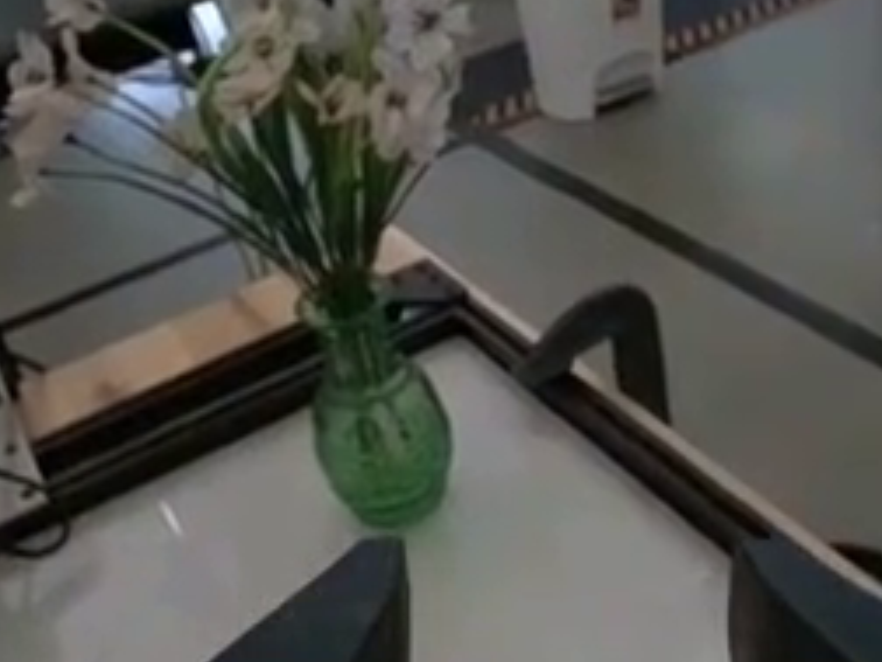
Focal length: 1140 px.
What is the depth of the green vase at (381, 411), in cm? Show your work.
Physical size ≈ 7.0 cm
Edge pixels: (311, 418), (444, 406)
Apparent size = √((444 - 311)² + (418 - 406)²) = 134 px
Depth = focal length × physical size / apparent size = 1140 × 7.0 / 134 = 59.6 cm
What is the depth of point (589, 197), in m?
2.798
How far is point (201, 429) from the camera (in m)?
0.714
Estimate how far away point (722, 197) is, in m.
2.685
